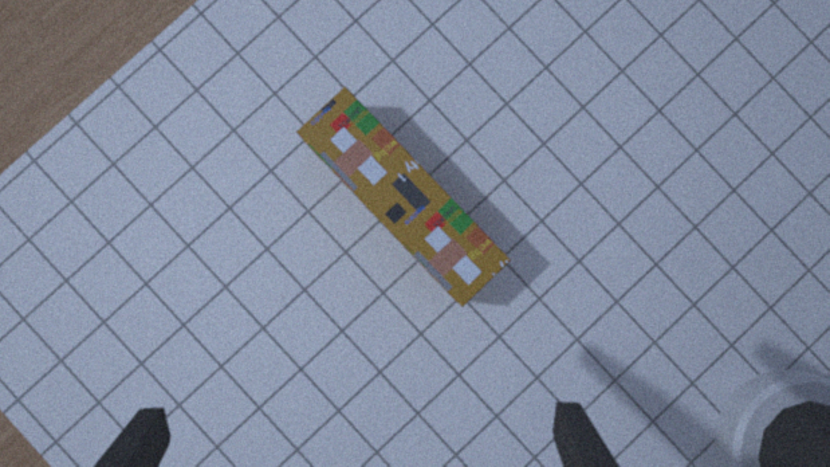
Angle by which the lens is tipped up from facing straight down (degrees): 3°
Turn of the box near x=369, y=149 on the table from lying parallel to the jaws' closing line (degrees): 47°
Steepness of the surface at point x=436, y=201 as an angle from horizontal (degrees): 0°
